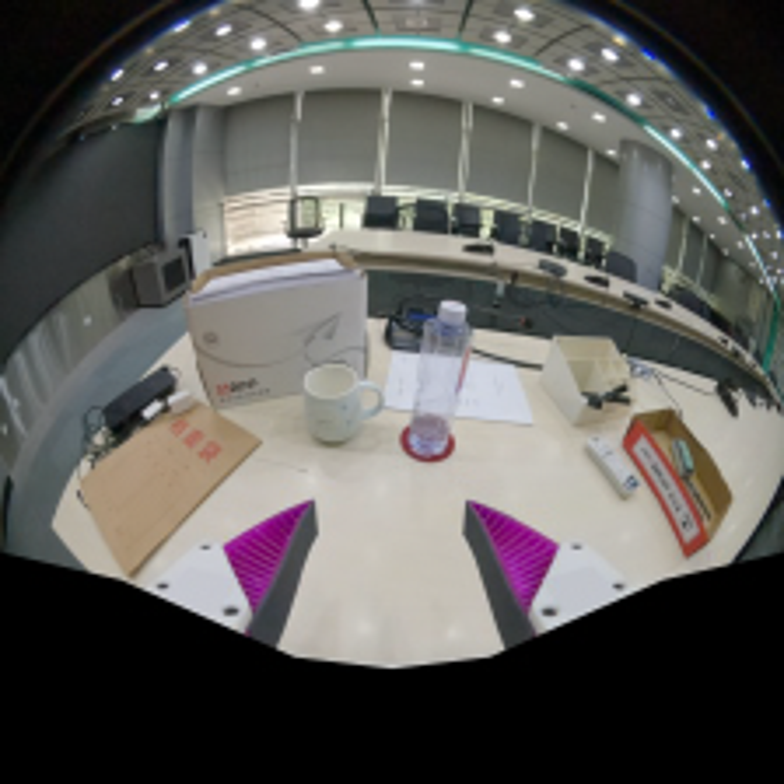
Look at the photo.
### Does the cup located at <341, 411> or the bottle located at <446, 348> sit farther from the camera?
The cup

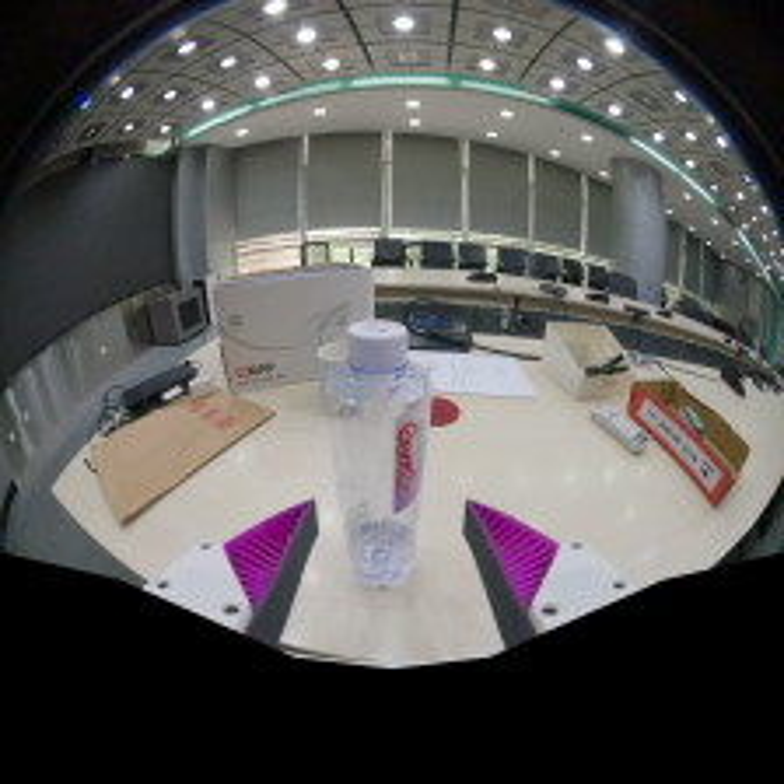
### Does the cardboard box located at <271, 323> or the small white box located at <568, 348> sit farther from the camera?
The small white box

